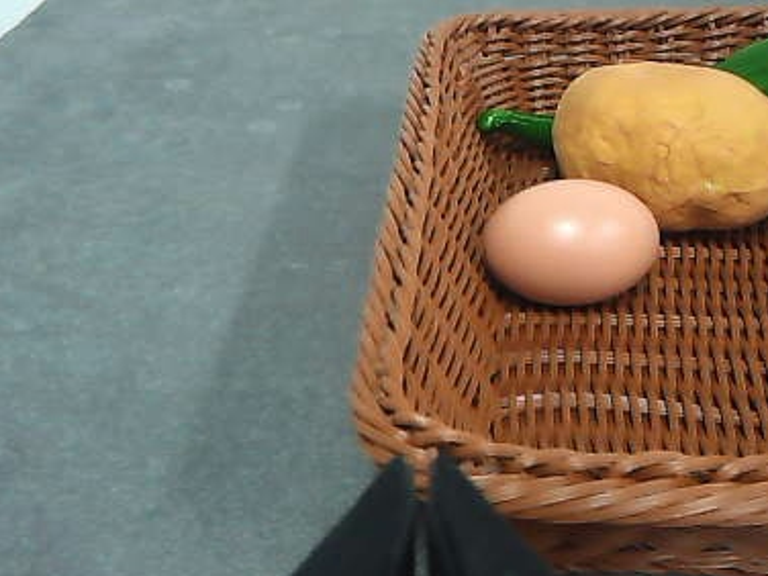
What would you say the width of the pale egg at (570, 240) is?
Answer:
Looks like 5.9 centimeters.
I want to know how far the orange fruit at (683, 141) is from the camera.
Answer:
The orange fruit at (683, 141) sits about 32.5 centimeters away.
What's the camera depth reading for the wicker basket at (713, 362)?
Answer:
The depth is 30.0 centimeters.
